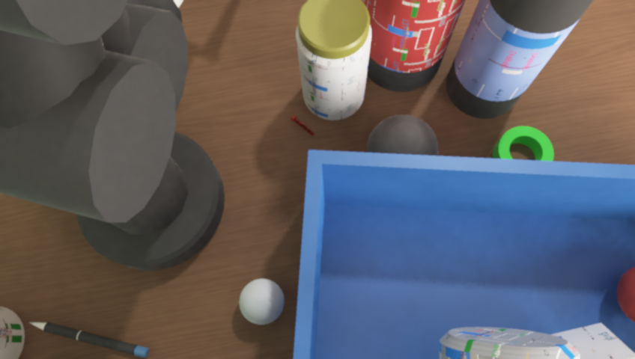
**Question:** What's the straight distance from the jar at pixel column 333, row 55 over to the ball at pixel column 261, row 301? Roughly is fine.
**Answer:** 0.21 metres

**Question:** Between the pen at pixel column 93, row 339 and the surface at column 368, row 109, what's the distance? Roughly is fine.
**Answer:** 0.34 metres

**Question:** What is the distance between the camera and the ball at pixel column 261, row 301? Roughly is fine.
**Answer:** 0.43 metres

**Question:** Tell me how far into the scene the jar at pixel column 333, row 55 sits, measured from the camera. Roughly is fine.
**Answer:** 0.40 metres

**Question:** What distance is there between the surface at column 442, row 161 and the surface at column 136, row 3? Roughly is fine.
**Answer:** 0.26 metres

